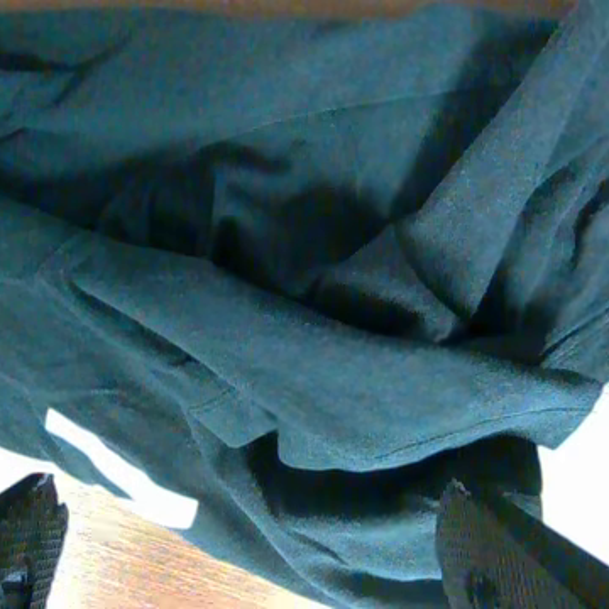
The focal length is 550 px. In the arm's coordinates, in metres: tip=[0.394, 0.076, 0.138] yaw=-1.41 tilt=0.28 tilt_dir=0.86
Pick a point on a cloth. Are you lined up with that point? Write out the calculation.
Cloth: pixel (263, 261)
Going straight down, the gripper lands at: (297, 360)
Offset right in the image ≈ -0.016 m
Offset up in the image ≈ 0.027 m
Image right, in the arm's axes = (cos(yaw), sin(yaw)) = (cos(-1.41), sin(-1.41)) = (0.160, -0.987)
Image up, in the arm's axes = (-sin(yaw), cos(yaw)) = (0.987, 0.160)
Move = offset right × image right + offset up × image up = -0.016 × (0.160, -0.987) + 0.027 × (0.987, 0.160) = (0.024, 0.020) m
Target = tip + move = (0.394, 0.076) + (0.024, 0.020) = (0.418, 0.096) m
Length of the move = √(0.024² + 0.020²) = 0.031 m
Lined up (within 0.02 m)? 0.031 ≥ 0.02, so no
